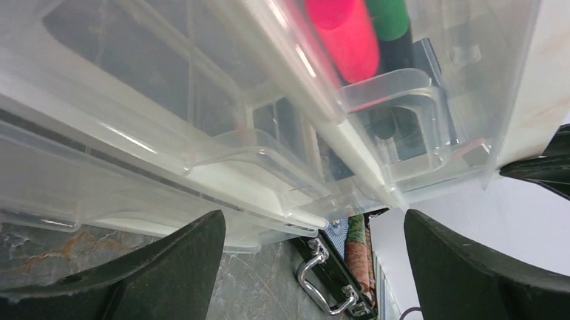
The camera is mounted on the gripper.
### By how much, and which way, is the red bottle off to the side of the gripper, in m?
right: 0.008 m

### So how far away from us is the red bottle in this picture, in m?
0.094 m

